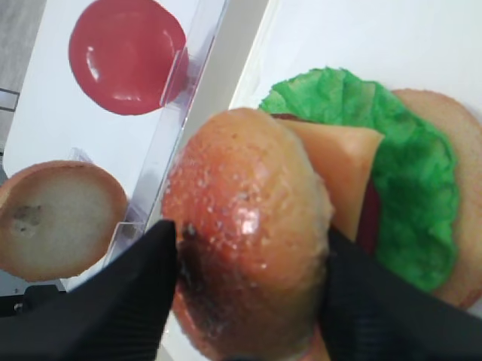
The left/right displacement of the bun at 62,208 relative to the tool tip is 12.4 centimeters left.
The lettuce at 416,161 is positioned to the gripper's right.
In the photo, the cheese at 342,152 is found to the right of the gripper.
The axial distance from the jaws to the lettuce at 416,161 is 2.4 centimeters.
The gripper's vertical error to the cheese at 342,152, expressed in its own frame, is 3.0 centimeters up.
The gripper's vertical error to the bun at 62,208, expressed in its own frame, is 5.2 centimeters down.
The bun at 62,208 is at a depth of 25.7 centimeters.
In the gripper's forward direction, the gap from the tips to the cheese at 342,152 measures 0.8 centimeters.
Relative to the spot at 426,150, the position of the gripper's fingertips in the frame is lower.
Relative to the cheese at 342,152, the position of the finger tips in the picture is lower.
